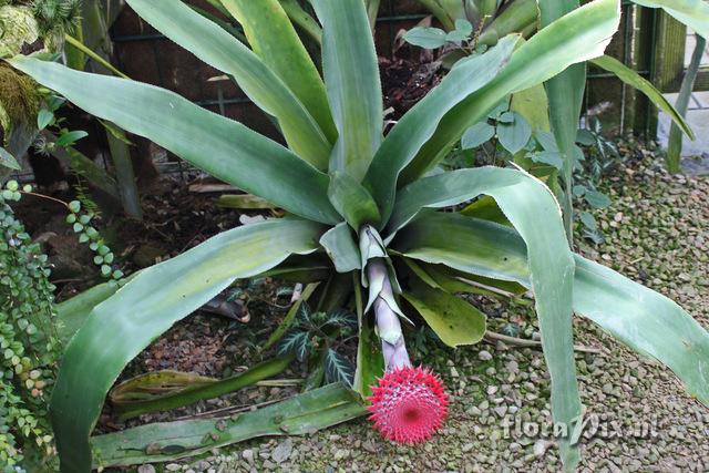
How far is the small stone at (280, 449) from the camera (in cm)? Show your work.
Endpoints: (273, 460), (292, 442)
Actual span: about 5.2 cm
Span in pixels = sqrt((292 - 273)^2 + (460 - 442)^2) = 26 px
Focal length: about 900 px
Depth = focal length * actual span / span in pixels = 900 * 5.2 / 26 = 180.0 cm
